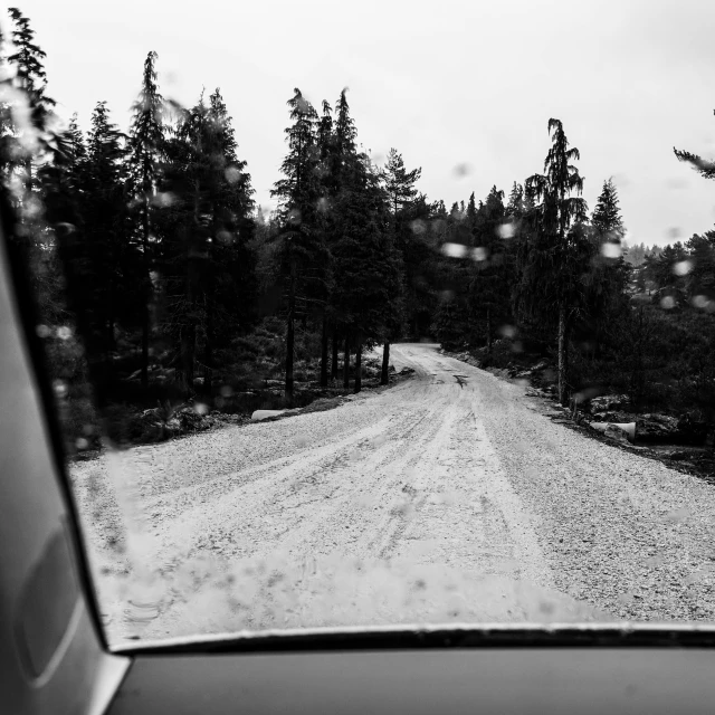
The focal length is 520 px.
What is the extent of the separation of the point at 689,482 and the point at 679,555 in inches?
204

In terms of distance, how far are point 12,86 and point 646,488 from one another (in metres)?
9.62

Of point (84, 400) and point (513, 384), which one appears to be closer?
point (84, 400)

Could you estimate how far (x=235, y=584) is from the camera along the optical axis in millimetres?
3627

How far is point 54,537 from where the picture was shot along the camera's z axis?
1227 millimetres

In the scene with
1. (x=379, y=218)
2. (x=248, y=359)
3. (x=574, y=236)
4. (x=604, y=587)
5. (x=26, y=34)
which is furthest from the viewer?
(x=248, y=359)

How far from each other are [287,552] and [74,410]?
2.99 m

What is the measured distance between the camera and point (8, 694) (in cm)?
95

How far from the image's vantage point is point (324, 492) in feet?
23.2

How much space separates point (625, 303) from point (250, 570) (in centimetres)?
2355

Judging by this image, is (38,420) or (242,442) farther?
(242,442)

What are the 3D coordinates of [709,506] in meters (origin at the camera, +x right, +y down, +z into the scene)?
(5.28, 2.24, 7.87)

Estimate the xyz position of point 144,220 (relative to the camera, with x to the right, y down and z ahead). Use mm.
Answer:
(-1998, -1285, 4926)

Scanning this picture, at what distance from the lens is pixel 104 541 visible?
13.9 ft

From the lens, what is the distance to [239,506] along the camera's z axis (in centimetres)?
610

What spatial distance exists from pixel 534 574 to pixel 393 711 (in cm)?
355

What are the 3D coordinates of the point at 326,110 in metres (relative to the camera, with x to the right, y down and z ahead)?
(-1.80, -14.50, 30.75)

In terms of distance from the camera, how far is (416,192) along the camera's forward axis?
1489 inches

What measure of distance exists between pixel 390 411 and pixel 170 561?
1263 centimetres

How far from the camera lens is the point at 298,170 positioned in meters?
22.9

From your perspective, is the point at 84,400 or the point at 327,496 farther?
the point at 327,496

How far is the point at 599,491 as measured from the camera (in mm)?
8109

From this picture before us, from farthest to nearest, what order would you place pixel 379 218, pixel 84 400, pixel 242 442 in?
pixel 379 218, pixel 242 442, pixel 84 400
